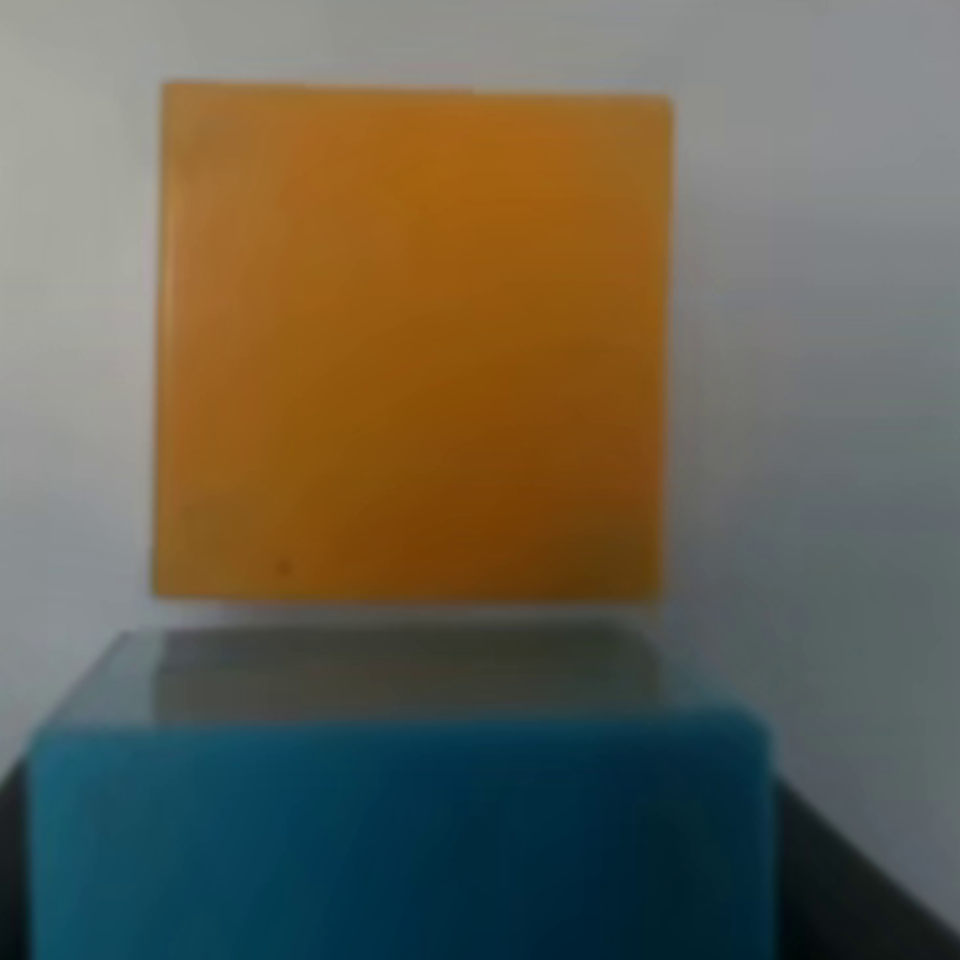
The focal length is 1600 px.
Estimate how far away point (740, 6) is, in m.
0.18
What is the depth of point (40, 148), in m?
0.17
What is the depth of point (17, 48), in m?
0.17
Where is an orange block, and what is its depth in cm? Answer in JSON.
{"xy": [414, 282], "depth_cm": 12.7}
